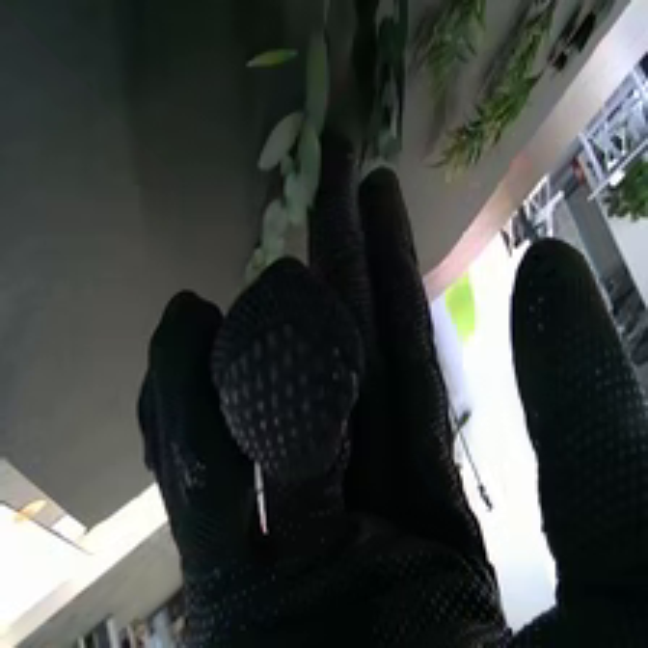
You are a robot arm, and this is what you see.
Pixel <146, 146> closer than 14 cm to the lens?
Yes.
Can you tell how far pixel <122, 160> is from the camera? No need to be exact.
About 10 cm.
